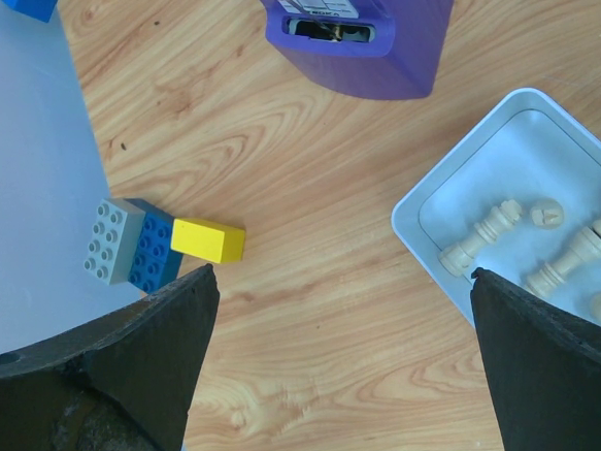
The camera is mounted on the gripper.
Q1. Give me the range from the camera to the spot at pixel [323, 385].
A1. 32.4 centimetres

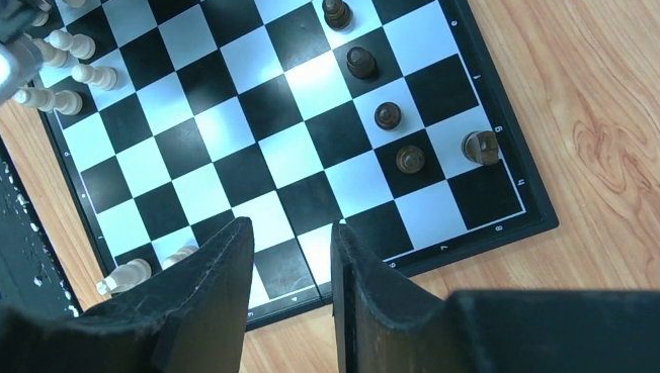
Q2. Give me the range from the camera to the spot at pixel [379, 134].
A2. 25.4 centimetres

